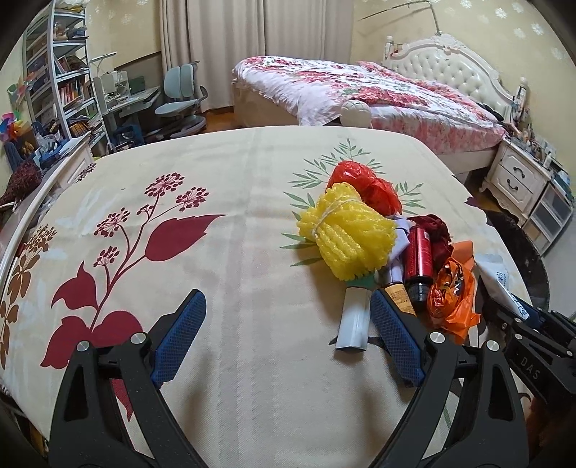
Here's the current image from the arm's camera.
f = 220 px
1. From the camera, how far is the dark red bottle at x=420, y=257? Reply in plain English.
The picture puts the dark red bottle at x=420, y=257 at a depth of 14.8 centimetres.
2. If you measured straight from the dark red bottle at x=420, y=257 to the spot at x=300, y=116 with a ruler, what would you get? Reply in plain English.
The Euclidean distance from the dark red bottle at x=420, y=257 to the spot at x=300, y=116 measures 60.9 centimetres.
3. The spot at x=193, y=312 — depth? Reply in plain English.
From the viewpoint of this photo, the spot at x=193, y=312 is 9.8 centimetres away.
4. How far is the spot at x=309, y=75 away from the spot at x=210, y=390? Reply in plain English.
The real-world distance between the spot at x=309, y=75 and the spot at x=210, y=390 is approximately 119.4 centimetres.
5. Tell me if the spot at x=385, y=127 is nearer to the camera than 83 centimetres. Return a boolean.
True
